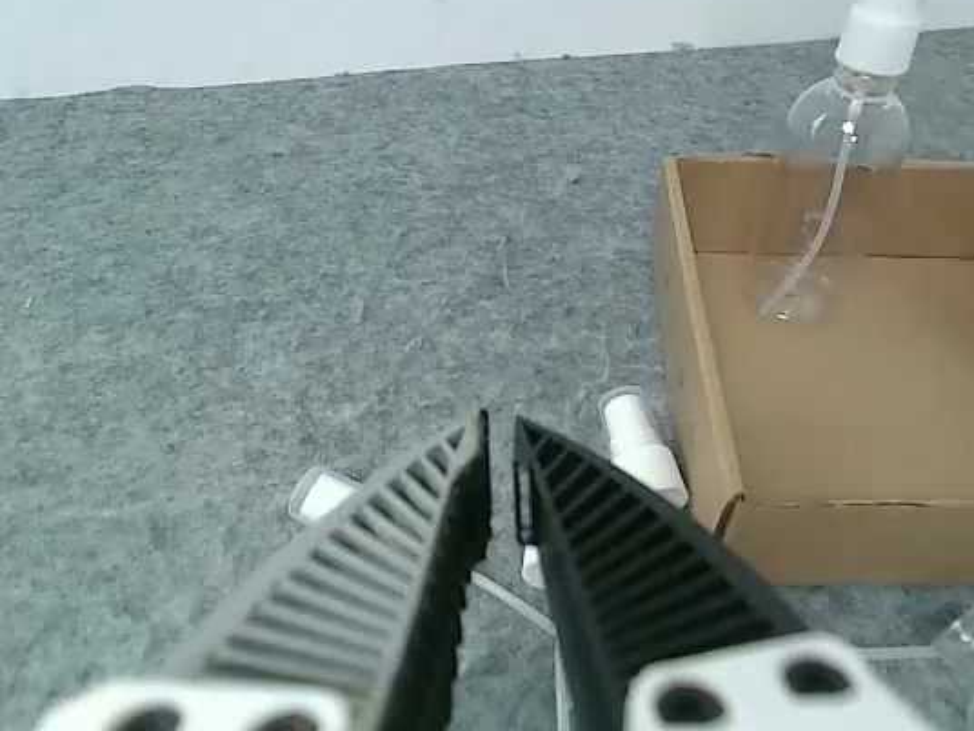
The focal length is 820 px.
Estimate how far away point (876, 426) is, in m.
0.302
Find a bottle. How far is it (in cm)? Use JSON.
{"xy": [849, 120], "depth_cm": 27.7}
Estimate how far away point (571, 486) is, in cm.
11.0
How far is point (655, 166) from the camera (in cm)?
41.5
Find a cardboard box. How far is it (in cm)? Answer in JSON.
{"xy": [958, 430], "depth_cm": 30.3}
